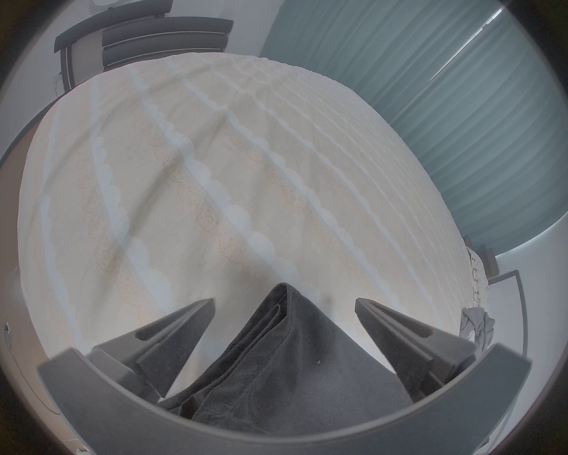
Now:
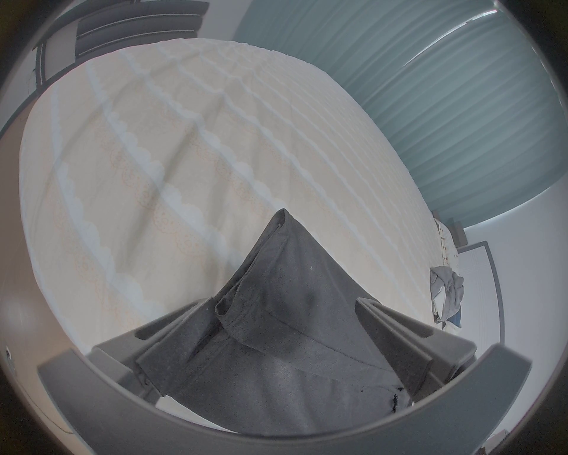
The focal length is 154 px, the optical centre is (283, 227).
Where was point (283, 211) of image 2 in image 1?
[285, 285]
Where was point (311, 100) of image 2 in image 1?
[337, 118]
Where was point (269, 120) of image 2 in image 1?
[283, 143]
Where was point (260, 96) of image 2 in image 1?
[275, 113]
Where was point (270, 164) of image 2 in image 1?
[277, 206]
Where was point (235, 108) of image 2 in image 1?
[239, 129]
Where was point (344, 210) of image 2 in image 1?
[375, 263]
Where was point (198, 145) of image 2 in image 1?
[179, 182]
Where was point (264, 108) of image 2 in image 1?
[279, 128]
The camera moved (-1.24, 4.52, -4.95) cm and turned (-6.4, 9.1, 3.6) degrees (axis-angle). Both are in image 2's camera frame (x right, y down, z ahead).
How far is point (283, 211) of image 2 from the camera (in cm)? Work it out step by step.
Match in image 1: (285, 285)
Lens distortion: small
With the camera's turn undone = (285, 285) rotated by (6.4, -9.1, -3.6) degrees = (264, 267)
Shift in y = 267 − 211 = 56 px
Pixels from centre = 267 − 227 = 40 px
Depth = (focal length × move down − pixels from centre × move ahead) ÷ shift = (154 × 4.52 − 40 × (-4.95)) ÷ 56 = (696.08 − (-198)) ÷ 56 = 894.08 ÷ 56 = 16.0 cm
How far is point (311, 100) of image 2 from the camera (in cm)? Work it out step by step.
Match in image 1: (337, 118)
Lens distortion: too large to triangulate
Depth ≈ 34.6 cm
